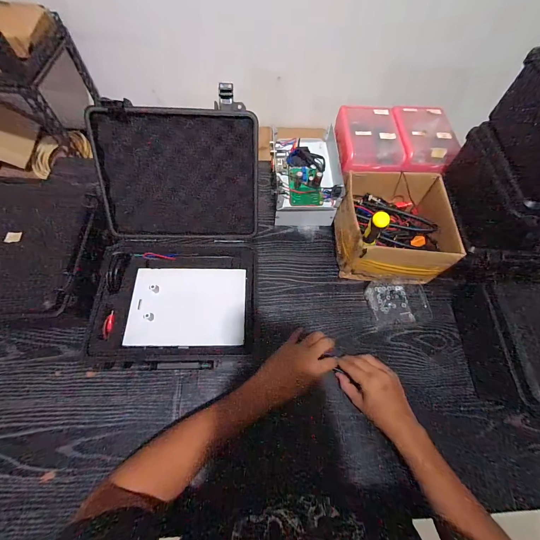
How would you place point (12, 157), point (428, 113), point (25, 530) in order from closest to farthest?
point (25, 530) < point (428, 113) < point (12, 157)

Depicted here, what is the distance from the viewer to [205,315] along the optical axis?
483 millimetres

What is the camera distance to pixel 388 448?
46.1cm

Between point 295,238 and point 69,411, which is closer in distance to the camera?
point 69,411

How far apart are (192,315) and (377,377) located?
333 mm

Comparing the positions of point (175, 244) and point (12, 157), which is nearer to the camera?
point (175, 244)

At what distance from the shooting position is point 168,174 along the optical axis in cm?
48.9

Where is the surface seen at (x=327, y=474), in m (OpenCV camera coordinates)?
(0.096, 0.339, 0.445)

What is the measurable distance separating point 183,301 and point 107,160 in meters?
0.278

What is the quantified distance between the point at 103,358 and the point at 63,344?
7.9 cm

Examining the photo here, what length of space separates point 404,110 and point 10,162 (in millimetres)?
1430

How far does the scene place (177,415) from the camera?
0.477m

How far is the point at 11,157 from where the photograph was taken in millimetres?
1074

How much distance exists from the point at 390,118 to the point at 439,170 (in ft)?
0.543

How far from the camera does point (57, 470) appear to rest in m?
0.435

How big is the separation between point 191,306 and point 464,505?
1.672 feet

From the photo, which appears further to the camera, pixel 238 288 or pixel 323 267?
pixel 323 267

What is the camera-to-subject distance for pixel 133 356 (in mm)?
512

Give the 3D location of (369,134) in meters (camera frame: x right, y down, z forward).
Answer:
(0.224, -0.304, 0.601)

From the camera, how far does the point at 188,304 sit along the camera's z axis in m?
0.489

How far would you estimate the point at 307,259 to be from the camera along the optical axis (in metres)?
0.637

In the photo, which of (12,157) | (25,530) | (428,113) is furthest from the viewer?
(12,157)

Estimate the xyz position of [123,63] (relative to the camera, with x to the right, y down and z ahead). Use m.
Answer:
(-0.602, -0.846, 1.097)
